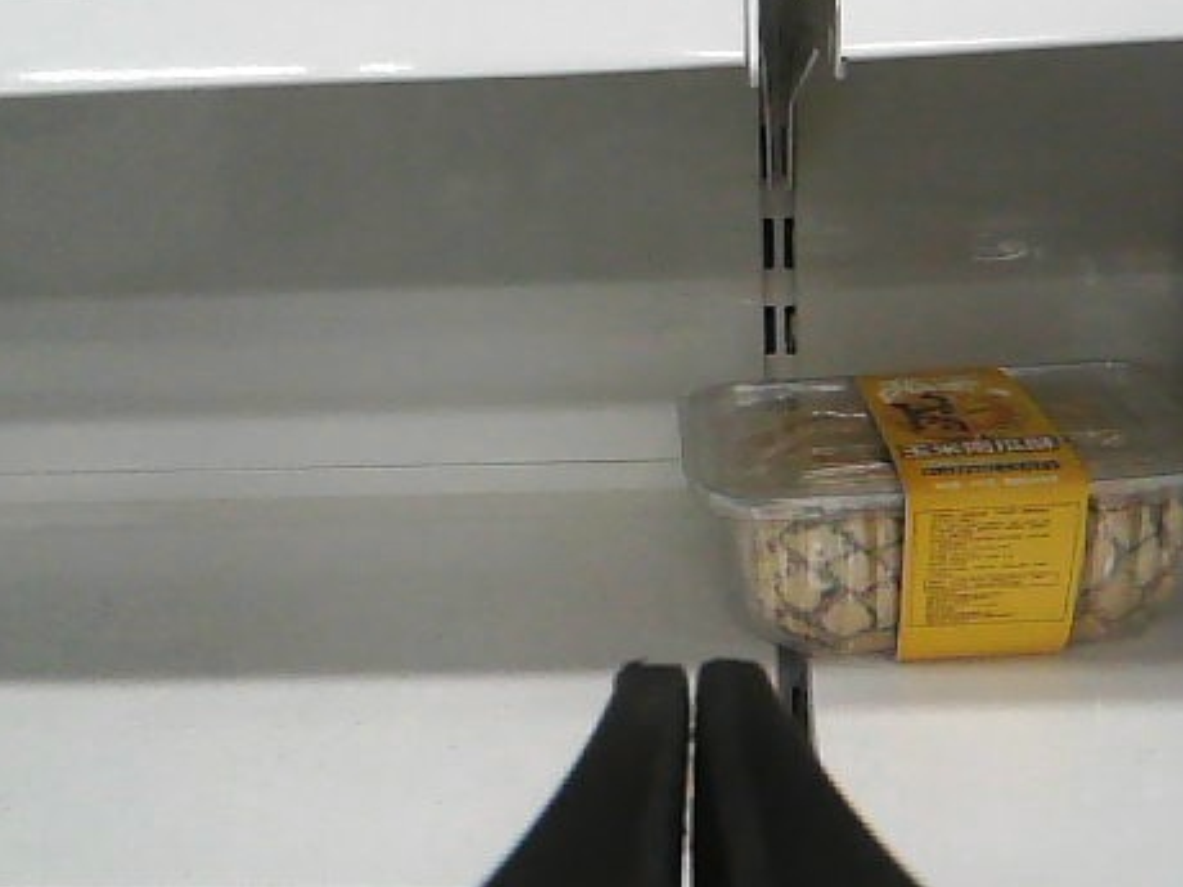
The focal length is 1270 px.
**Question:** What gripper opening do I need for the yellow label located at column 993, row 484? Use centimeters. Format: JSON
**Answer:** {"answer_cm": 7.2}

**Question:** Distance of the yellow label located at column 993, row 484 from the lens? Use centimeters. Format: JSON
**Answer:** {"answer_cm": 50.7}

